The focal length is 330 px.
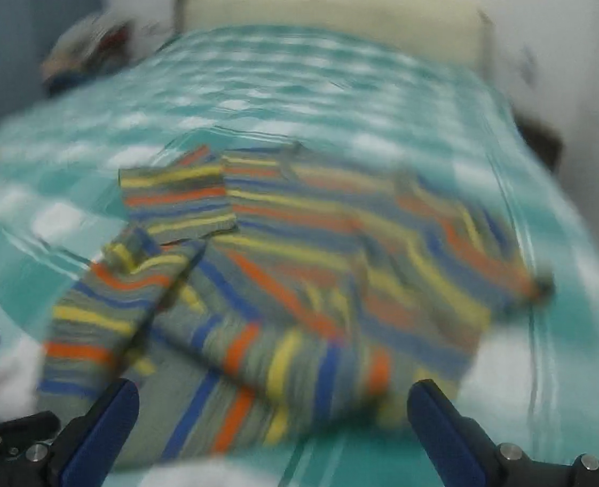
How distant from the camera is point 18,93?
4.033 feet

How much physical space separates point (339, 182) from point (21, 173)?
1.876 ft

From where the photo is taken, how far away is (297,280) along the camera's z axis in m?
0.266

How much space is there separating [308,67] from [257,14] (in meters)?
0.542

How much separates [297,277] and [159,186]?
0.204 m

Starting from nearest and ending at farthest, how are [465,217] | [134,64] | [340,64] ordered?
1. [465,217]
2. [340,64]
3. [134,64]

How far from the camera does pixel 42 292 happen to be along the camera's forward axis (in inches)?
9.48

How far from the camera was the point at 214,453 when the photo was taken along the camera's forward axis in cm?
15.4

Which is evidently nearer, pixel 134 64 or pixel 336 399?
pixel 336 399

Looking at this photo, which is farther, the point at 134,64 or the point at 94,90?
the point at 134,64

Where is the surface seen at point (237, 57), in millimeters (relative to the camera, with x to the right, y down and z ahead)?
(-248, -820, 1262)

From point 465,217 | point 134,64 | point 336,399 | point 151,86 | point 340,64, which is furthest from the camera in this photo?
point 134,64

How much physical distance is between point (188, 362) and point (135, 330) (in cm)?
4.3

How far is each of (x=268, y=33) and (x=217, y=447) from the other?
161.7 cm

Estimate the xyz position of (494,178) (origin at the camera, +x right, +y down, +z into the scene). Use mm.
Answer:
(313, -115, 459)

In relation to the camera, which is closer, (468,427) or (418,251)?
(468,427)

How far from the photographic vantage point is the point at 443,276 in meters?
0.278

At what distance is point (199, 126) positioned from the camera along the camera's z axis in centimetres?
56.2

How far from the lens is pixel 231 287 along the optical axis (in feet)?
0.841

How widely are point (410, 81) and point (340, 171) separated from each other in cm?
94.6

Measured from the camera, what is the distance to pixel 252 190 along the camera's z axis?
37.4 cm

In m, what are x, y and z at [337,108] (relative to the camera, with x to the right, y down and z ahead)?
(0.090, -0.314, 0.715)

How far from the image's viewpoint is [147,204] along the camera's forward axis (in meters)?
0.342
